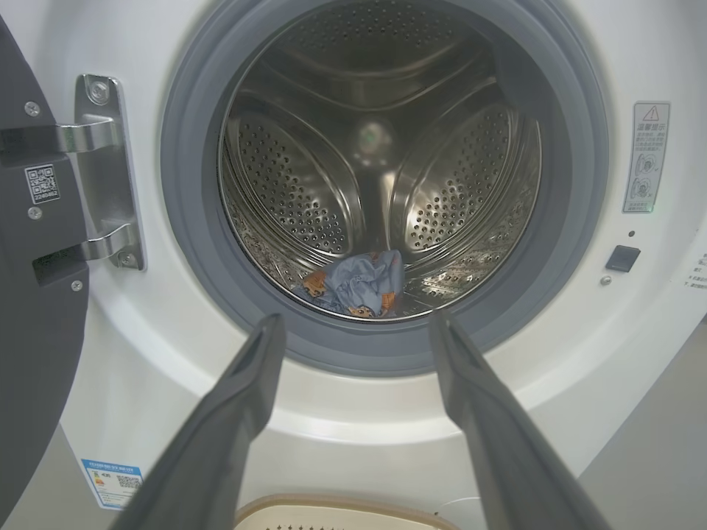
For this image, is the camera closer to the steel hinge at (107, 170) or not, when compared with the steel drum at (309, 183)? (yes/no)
Yes.
